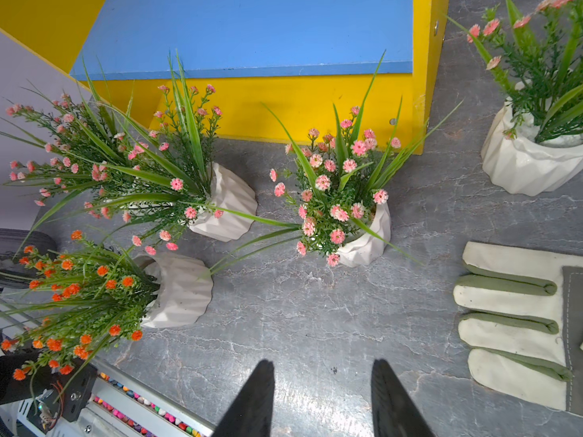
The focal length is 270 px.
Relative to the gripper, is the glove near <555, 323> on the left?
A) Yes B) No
B) No
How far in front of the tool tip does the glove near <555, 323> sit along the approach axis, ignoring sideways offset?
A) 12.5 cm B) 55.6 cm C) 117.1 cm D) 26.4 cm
A) 12.5 cm
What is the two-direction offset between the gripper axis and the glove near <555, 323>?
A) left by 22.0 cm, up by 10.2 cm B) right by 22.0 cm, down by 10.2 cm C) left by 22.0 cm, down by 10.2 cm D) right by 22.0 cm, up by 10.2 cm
B) right by 22.0 cm, down by 10.2 cm
